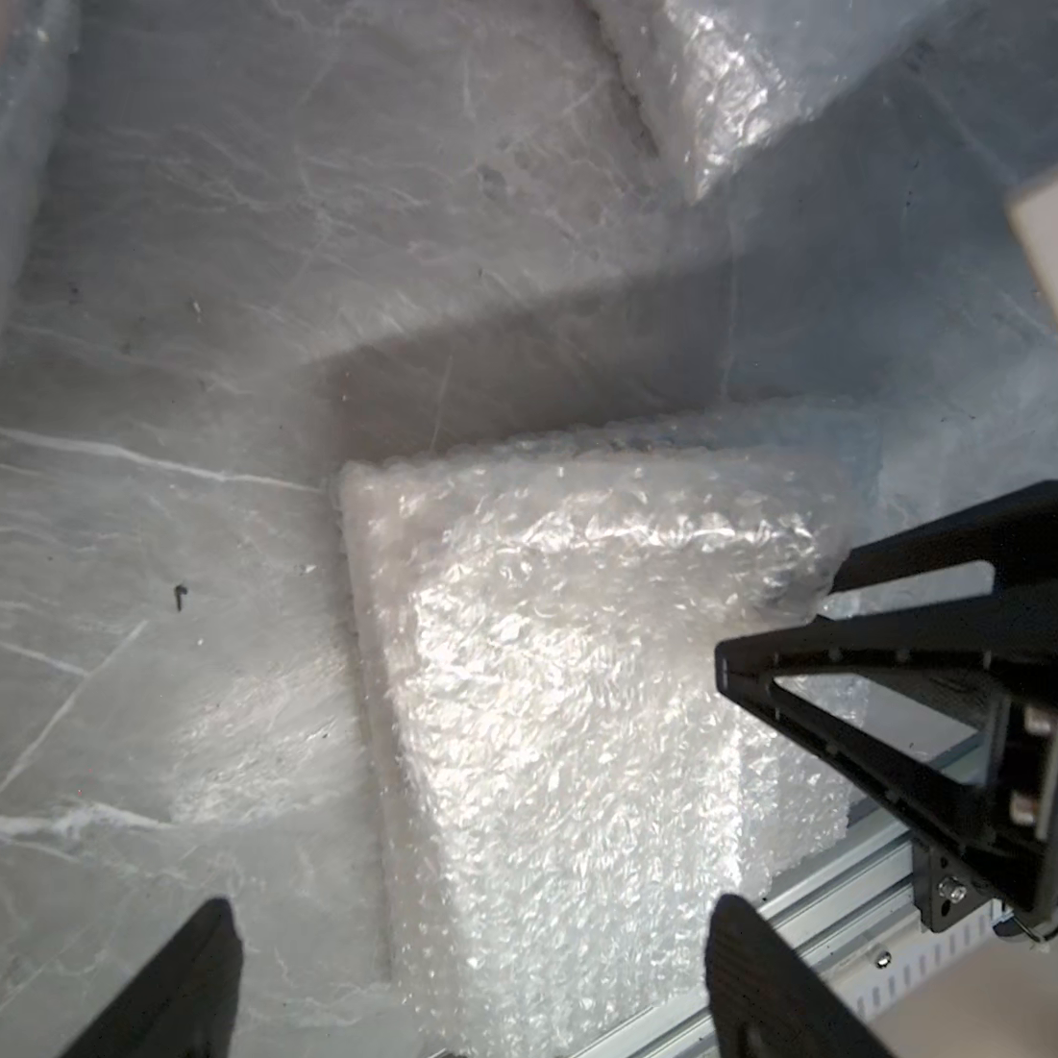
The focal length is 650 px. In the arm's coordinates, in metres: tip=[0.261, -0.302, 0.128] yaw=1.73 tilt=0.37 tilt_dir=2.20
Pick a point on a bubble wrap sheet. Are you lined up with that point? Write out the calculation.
Bubble wrap sheet: at (591, 799)
Spot straight below the gripper: (379, 690)
Error right in the picture ≈ 0.061 m
Error up in the picture ≈ -0.043 m
Picture right, in the arm's axes = (cos(yaw), sin(yaw)) = (cos(1.73), sin(1.73)) = (-0.159, 0.987)
Picture up, in the arm's axes = (-sin(yaw), cos(yaw)) = (-0.987, -0.159)
Move = error right × picture right + error up × picture up = 0.061 × (-0.159, 0.987) + (-0.043) × (-0.987, -0.159) = (0.033, 0.067) m
New position = tip + move = (0.261, -0.302) + (0.033, 0.067) = (0.294, -0.235) m
Distance to move = √(0.033² + 0.067²) = 0.075 m
Lined up (within 0.02 m)? 0.075 ≥ 0.02, so no
